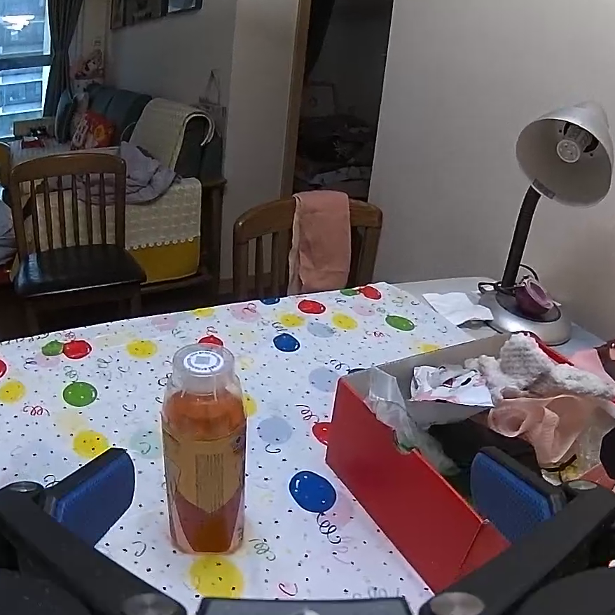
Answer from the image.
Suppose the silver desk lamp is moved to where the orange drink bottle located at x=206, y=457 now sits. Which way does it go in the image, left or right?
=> Left.
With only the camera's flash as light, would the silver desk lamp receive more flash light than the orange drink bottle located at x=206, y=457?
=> No.
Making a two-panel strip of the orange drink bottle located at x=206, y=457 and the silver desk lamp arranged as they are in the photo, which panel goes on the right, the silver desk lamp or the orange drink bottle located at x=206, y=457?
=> The silver desk lamp.
